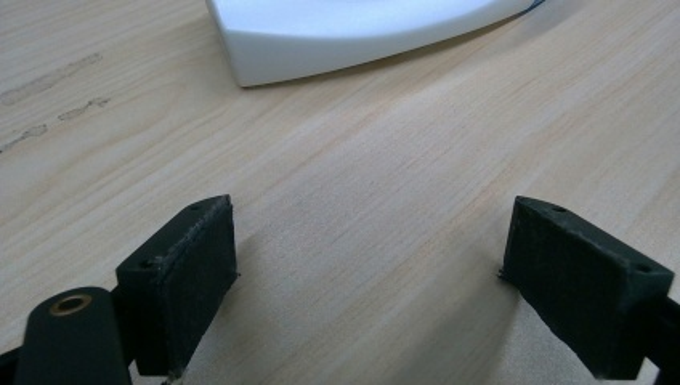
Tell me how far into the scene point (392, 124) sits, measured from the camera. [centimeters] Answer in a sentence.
In camera coordinates, point (392, 124) has a depth of 13.0 centimeters.
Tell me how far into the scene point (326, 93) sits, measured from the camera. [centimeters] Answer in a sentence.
In camera coordinates, point (326, 93) has a depth of 13.7 centimeters.
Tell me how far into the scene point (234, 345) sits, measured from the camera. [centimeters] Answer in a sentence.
In camera coordinates, point (234, 345) has a depth of 9.5 centimeters.
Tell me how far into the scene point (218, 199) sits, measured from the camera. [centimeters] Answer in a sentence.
In camera coordinates, point (218, 199) has a depth of 8.6 centimeters.
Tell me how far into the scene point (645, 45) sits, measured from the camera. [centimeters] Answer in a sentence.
In camera coordinates, point (645, 45) has a depth of 15.1 centimeters.
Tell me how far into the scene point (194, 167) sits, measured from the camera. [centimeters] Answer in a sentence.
In camera coordinates, point (194, 167) has a depth of 12.1 centimeters.
